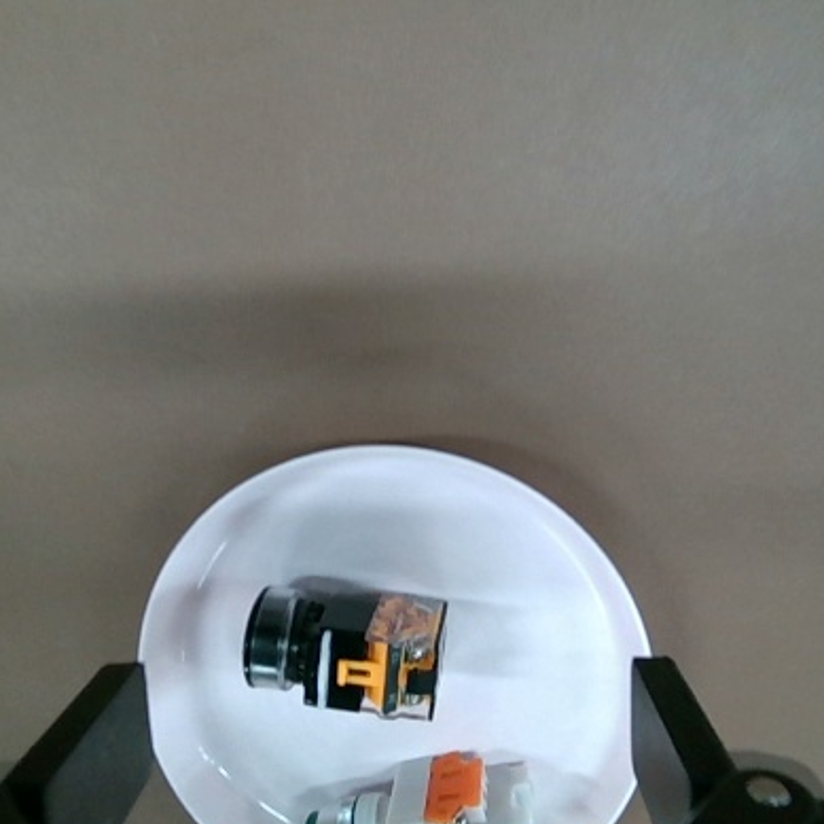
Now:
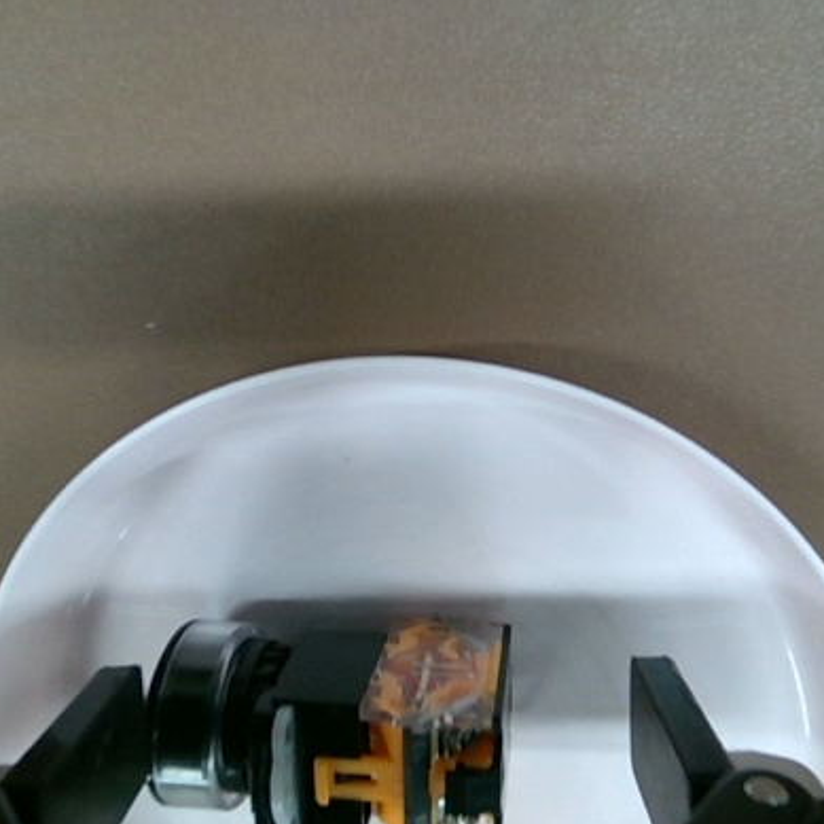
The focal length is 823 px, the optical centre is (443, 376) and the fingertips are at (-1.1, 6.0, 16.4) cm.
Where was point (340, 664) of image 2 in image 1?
[353, 615]
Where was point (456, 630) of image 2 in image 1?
[417, 602]
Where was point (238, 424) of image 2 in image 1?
[294, 482]
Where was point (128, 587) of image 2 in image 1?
[225, 574]
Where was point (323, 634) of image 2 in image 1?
[342, 600]
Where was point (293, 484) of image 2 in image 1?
[325, 515]
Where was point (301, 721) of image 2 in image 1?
[334, 639]
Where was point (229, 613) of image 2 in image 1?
[287, 589]
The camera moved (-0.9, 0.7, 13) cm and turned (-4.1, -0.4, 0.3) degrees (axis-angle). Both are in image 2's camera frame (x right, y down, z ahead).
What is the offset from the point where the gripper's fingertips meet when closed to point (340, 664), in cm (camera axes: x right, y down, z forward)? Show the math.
In image 1: (353, 615)
Lens distortion: small
Without the rotation = (353, 615) rotated by (4.1, 0.4, -0.3) degrees = (361, 553)
Disparity in y = 553 - 664 = -111 px
Pixels from centre = 553 - 376 = 177 px
Depth = (focal length · move down - pixels from centre · move ahead) / disparity = (823 · 0.7 - 177 · 13) / (-111) = (576.1 - 2301) / (-111) = -1724.9 / (-111) = 15.5 cm
Right of the camera = (x - centre x) · depth / focal length = (340 - 443) · 15.5 / 823 = -1.9 cm
Down from the camera = (y - centre y) · depth / focal length = (664 - 376) · 15.5 / 823 = 5.4 cm
From the fingertips = (right, down, depth) - fingertips = (-1.9, 5.4, 15.5) - (-1.1, 6.0, 16.4) = (-0.8, -0.6, -0.9) cm
Would the fingertips close on that exact spot? yes
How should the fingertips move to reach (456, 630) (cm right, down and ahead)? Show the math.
In image 1: (417, 602)
Lens distortion: small
Without the rotation = (417, 602) rotated by (4.1, 0.4, -0.3) degrees = (424, 540)
Disparity in y = 540 - 630 = -90 px
Pixels from centre = 540 - 376 = 164 px
Depth = (focal length · move down - pixels from centre · move ahead) / disparity = (823 · 0.7 - 164 · 13) / (-90) = (576.1 - 2132) / (-90) = -1555.9 / (-90) = 17.3 cm
Right of the camera = (x - centre x) · depth / focal length = (456 - 443) · 17.3 / 823 = 0.3 cm
Down from the camera = (y - centre y) · depth / focal length = (630 - 376) · 17.3 / 823 = 5.3 cm
From the fingertips = (right, down, depth) - fingertips = (0.3, 5.3, 17.3) - (-1.1, 6.0, 16.4) = (1.4, -0.7, 0.9) cm
Would the fingertips close on that exact spot? maybe
